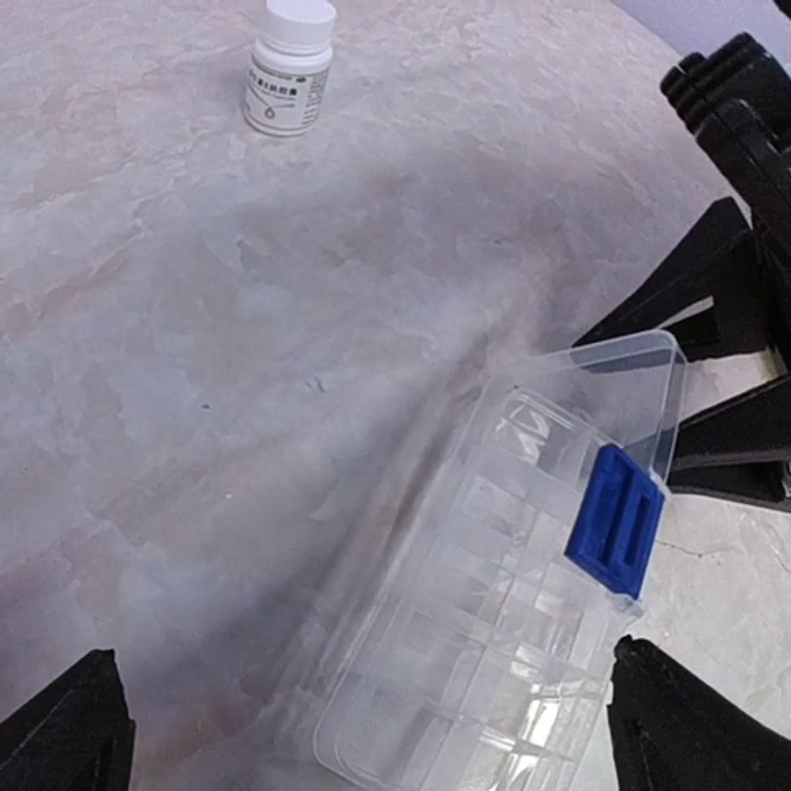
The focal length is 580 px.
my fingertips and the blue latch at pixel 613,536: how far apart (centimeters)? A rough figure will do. 5 cm from the fingertips.
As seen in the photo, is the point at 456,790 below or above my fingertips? In the photo, the point at 456,790 is below the fingertips.
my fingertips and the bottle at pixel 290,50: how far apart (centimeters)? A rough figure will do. 22 cm from the fingertips.
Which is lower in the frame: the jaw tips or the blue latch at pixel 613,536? In the frame, the jaw tips appear lower than the blue latch at pixel 613,536.
